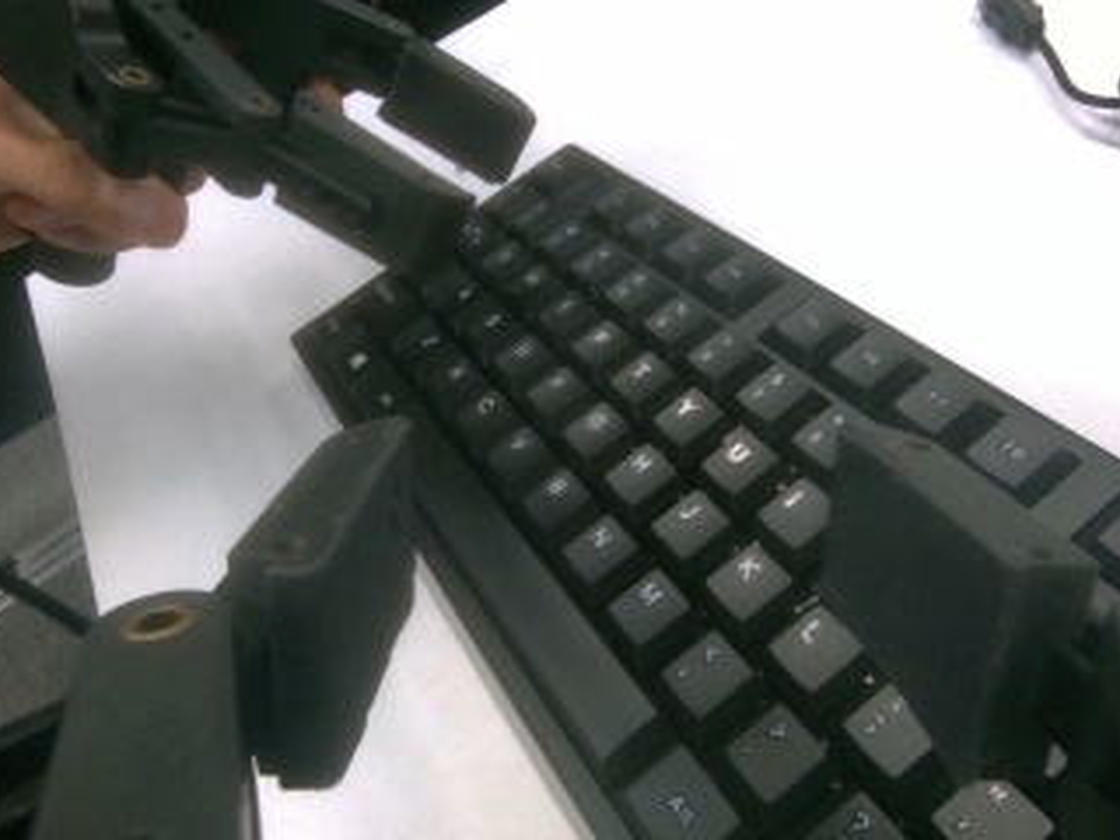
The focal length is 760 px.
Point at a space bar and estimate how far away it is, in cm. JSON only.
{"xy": [596, 701], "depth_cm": 15.5}
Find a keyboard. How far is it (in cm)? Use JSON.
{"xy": [628, 376], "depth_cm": 20.2}
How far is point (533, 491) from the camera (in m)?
0.190
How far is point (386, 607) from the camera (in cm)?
8.8
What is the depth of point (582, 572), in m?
0.172
